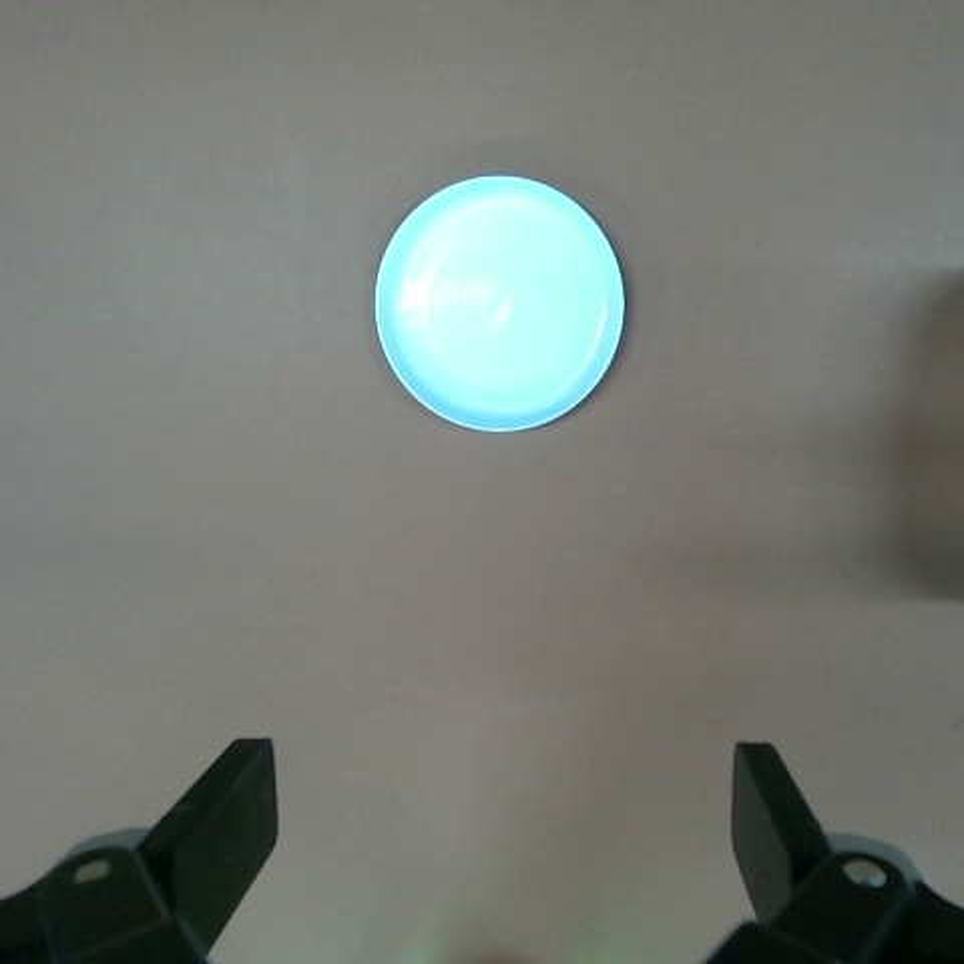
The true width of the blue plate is 18.4 centimeters.
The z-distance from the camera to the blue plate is 58.4 centimeters.
